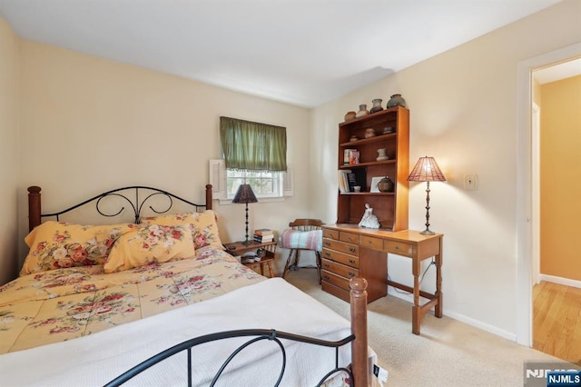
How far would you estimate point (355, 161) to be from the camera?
303cm

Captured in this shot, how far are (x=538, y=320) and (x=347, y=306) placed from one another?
169 centimetres

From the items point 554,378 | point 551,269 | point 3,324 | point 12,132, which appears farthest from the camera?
point 551,269

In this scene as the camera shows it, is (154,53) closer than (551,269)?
Yes

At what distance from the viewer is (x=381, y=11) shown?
5.88 ft

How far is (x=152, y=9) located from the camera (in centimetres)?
177

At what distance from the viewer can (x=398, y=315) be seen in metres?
2.37

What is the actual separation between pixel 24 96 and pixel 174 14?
1543mm

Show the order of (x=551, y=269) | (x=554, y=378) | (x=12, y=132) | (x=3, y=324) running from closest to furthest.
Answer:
(x=3, y=324) → (x=554, y=378) → (x=12, y=132) → (x=551, y=269)

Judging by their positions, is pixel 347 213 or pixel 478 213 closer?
pixel 478 213

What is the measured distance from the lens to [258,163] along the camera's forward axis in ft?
11.0

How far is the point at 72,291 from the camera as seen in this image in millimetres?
1458

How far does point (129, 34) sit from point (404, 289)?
3.58m

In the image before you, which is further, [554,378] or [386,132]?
[386,132]

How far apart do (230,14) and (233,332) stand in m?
2.10

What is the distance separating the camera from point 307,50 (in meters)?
2.30

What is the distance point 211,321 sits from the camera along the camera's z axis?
100 cm

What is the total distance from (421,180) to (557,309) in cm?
186

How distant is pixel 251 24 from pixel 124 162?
1.84 m

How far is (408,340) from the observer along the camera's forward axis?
199cm

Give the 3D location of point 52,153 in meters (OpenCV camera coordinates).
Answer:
(-2.17, -0.37, 2.19)

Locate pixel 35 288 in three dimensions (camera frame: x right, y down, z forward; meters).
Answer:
(-1.55, 0.58, 1.47)

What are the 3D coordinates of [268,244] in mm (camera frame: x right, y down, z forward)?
(-281, 647, 3041)
